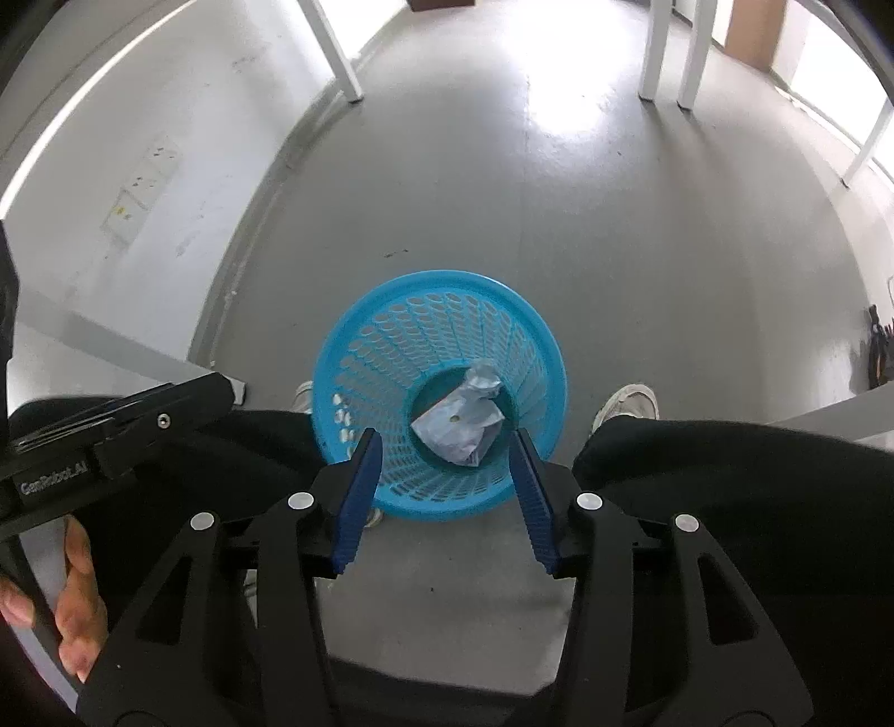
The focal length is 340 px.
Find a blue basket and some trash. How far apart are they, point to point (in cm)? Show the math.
Blue basket: pixel (402, 349), depth ≈ 48.8 cm
Trash: pixel (461, 428), depth ≈ 52.9 cm
Difference in the image plane ≈ 14.9 cm
Depth difference = 52.9 - 48.8 = 4.1 cm
Distance = sqrt(difference in the image plane^2 + depth difference^2) = sqrt(14.9^2 + 4.1^2) = 15.5 cm
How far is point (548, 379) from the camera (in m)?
0.331
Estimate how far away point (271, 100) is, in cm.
71.5
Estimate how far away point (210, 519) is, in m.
0.064
